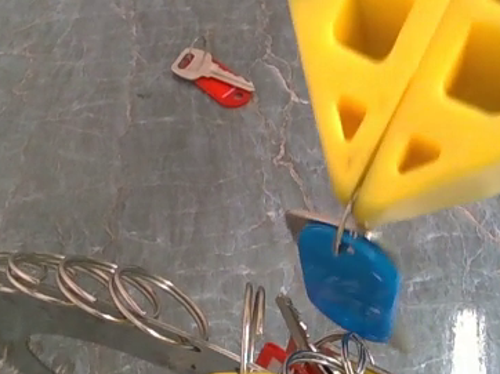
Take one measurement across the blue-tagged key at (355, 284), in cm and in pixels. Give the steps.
Actual size ≈ 1.9 cm
Edge pixels: (301, 266), (397, 298)
Apparent size = √((397 - 301)² + (298 - 266)²) = 101 px
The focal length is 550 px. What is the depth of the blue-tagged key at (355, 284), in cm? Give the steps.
Distance = focal length × actual size / apparent size = 550 × 1.9 / 101 = 10.3 cm
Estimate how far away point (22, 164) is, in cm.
29.7
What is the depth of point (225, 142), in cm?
30.9
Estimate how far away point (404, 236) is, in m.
0.280
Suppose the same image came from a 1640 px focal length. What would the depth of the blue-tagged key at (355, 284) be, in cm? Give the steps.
Distance = focal length × actual size / apparent size = 1640 × 1.9 / 101 = 30.9 cm
